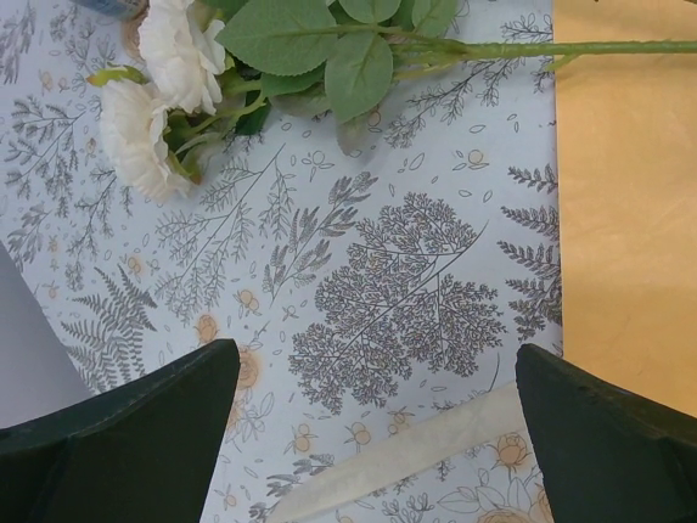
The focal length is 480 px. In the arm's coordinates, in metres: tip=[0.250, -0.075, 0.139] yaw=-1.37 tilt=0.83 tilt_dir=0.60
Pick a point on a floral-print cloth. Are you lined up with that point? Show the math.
Floral-print cloth: at (380, 279)
Where the gripper would land if lowered straight down: (465, 302)
Offset right in the image ≈ -0.051 m
Offset up in the image ≈ 0.010 m
Image right, in the arm's axes = (cos(yaw), sin(yaw)) = (cos(-1.37), sin(-1.37)) = (0.199, -0.980)
Image up, in the arm's axes = (-sin(yaw), cos(yaw)) = (0.980, 0.199)
Move = offset right · image right + offset up · image up = -0.051 · (0.199, -0.980) + 0.010 · (0.980, 0.199) = (0.000, 0.052) m
New position = tip + move = (0.250, -0.075) + (0.000, 0.052) = (0.250, -0.023) m
Length of the move = √(0.000² + 0.052²) = 0.052 m
Lined up (within 0.02 m)? 0.052 ≥ 0.02, so no
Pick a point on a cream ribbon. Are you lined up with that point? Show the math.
Cream ribbon: at (490, 416)
Where the gripper would land if lowered straight down: (465, 302)
Offset right in the image ≈ 0.015 m
Offset up in the image ≈ -0.064 m
Image right, in the arm's axes = (cos(yaw), sin(yaw)) = (cos(-1.37), sin(-1.37)) = (0.199, -0.980)
Image up, in the arm's axes = (-sin(yaw), cos(yaw)) = (0.980, 0.199)
Move = offset right · image right + offset up · image up = 0.015 · (0.199, -0.980) + (-0.064) · (0.980, 0.199) = (-0.060, -0.027) m
New position = tip + move = (0.250, -0.075) + (-0.060, -0.027) = (0.190, -0.102) m
Length of the move = √((-0.060)² + (-0.027)²) = 0.066 m
Lined up (within 0.02 m)? 0.066 ≥ 0.02, so no
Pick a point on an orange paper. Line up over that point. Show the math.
Orange paper: at (669, 139)
Where the gripper would land if lowered straight down: (465, 302)
Offset right in the image ≈ 0.092 m
Offset up in the image ≈ 0.079 m
Image right, in the arm's axes = (cos(yaw), sin(yaw)) = (cos(-1.37), sin(-1.37)) = (0.199, -0.980)
Image up, in the arm's axes = (-sin(yaw), cos(yaw)) = (0.980, 0.199)
Move = offset right · image right + offset up · image up = 0.092 · (0.199, -0.980) + 0.079 · (0.980, 0.199) = (0.096, -0.074) m
New position = tip + move = (0.250, -0.075) + (0.096, -0.074) = (0.346, -0.149) m
Length of the move = √(0.096² + (-0.074)²) = 0.121 m
Already lined up (within 0.02 m)? 0.121 ≥ 0.02, so no
